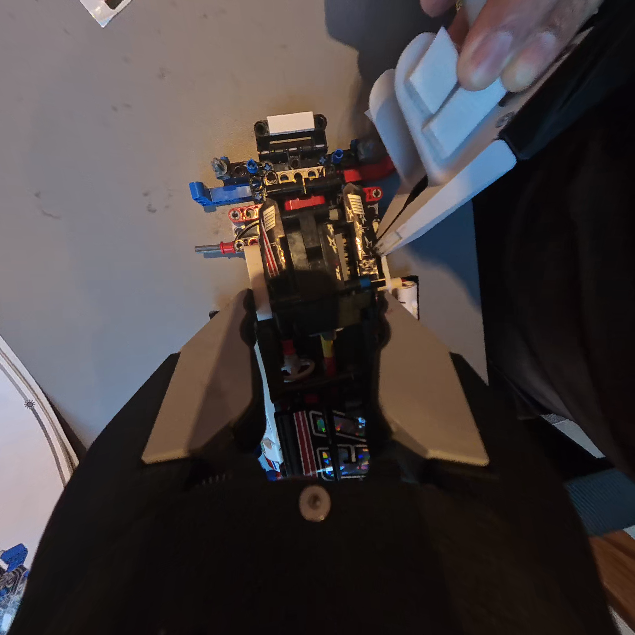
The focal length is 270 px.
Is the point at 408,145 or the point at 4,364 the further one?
the point at 4,364

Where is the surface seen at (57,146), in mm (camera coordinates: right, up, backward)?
(-146, 96, -149)

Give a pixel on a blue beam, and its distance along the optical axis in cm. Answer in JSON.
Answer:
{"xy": [220, 195], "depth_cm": 15.8}

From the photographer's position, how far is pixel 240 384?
0.08m

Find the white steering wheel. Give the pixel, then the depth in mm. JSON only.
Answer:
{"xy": [298, 369], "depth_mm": 146}

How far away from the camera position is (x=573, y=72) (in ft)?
0.31

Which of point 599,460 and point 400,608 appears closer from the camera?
point 400,608

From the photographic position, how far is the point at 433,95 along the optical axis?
103mm

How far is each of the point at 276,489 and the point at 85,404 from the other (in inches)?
7.91

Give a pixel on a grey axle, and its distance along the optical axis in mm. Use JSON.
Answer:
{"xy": [209, 248], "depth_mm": 164}

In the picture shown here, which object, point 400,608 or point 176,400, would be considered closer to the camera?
point 400,608

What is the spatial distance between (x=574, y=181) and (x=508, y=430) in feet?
0.66

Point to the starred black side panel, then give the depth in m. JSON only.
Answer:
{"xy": [360, 233], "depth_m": 0.141}

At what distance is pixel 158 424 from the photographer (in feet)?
0.22

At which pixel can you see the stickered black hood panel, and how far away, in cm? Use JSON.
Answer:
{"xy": [326, 446], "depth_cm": 14.1}

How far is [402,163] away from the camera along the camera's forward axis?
0.455 ft

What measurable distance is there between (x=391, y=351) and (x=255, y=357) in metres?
0.05

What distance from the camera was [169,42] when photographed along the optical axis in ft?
0.48

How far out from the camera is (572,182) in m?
0.18

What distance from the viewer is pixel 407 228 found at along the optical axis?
0.14m

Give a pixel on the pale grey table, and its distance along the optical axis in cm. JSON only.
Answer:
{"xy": [103, 172], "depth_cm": 15.5}

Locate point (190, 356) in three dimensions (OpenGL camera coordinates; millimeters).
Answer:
(-42, -13, -89)

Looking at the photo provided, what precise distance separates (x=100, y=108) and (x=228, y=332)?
0.517 feet
